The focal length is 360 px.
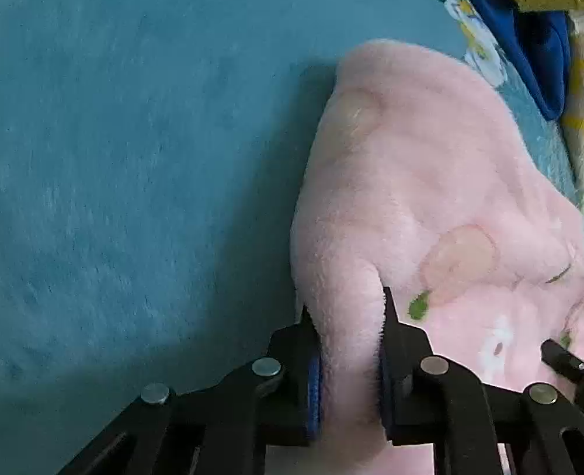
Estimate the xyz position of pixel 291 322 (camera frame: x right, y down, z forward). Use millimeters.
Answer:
(-1, 37, 155)

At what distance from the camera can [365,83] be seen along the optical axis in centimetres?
13.9

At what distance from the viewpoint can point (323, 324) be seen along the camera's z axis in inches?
3.95

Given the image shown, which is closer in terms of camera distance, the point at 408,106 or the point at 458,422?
the point at 458,422

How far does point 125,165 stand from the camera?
118 millimetres

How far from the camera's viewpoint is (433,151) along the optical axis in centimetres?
13.2

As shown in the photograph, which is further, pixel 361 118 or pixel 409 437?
pixel 361 118

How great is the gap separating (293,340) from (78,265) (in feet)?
0.253

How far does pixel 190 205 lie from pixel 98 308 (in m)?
0.052

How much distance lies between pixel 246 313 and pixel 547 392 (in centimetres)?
11.2

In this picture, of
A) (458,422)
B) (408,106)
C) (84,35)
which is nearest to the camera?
(458,422)

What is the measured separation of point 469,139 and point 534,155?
223 mm

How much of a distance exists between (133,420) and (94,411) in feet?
0.208

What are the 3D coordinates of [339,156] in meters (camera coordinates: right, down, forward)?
(0.017, -0.029, 0.127)

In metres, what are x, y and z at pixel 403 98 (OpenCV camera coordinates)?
(0.045, -0.057, 0.135)

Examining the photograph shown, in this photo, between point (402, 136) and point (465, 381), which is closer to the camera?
point (465, 381)

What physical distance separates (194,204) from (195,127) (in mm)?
29

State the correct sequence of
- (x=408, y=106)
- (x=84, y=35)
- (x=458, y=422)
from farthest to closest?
(x=408, y=106), (x=84, y=35), (x=458, y=422)

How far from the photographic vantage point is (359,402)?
0.294 feet

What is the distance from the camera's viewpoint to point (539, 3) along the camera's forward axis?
233 millimetres

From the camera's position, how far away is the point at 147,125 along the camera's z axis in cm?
12.1

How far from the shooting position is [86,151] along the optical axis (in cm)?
10.9

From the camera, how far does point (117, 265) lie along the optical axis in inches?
4.60
